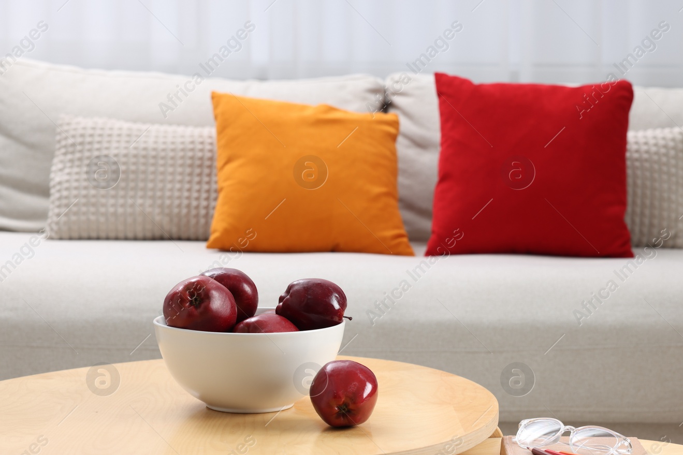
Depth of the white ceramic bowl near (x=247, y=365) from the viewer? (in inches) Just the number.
56.9

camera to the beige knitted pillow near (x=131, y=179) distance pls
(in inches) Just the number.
92.0

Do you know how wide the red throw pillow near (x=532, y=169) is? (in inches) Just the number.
14.8

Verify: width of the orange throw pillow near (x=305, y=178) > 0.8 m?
No

